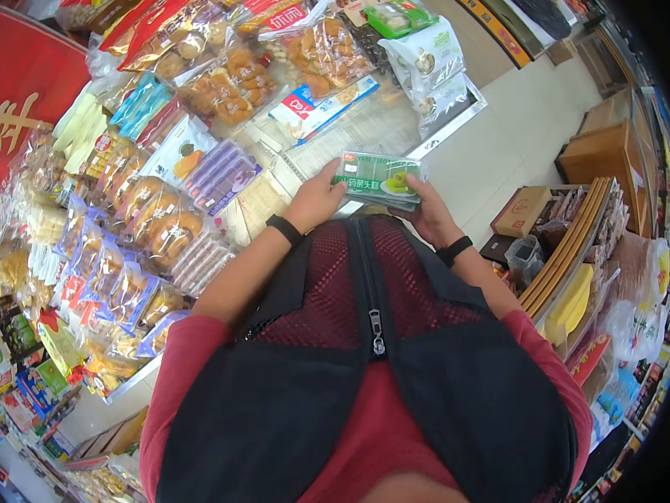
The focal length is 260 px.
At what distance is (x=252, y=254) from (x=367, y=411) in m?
0.29

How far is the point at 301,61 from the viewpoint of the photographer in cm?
40.5

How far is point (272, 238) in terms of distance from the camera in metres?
0.38

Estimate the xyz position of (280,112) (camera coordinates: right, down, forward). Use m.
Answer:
(-0.107, -0.290, 0.471)

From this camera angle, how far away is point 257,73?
0.42 m

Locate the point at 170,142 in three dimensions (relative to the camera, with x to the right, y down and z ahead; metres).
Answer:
(-0.313, -0.214, 0.392)

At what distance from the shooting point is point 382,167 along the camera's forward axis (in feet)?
1.44

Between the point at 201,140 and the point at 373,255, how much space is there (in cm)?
41.3

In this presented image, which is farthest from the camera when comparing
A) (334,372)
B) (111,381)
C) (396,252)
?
(111,381)

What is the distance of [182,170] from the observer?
44.9 centimetres

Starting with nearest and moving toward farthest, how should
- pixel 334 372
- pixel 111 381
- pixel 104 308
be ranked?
pixel 334 372, pixel 104 308, pixel 111 381

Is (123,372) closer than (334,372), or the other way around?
(334,372)

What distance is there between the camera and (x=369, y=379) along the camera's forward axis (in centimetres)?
17.5

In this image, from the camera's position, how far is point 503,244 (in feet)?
4.12

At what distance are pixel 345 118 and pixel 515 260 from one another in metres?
1.04

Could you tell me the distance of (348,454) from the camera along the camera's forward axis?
4.99 inches

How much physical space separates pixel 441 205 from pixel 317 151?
0.960ft

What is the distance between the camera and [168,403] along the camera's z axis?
0.18m

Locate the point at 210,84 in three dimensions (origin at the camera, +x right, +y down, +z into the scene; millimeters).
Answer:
(-231, -327, 380)

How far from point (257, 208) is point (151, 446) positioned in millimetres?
504

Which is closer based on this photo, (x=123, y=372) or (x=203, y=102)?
(x=203, y=102)

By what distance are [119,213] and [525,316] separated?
0.80 m

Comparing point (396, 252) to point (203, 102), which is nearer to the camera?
point (396, 252)
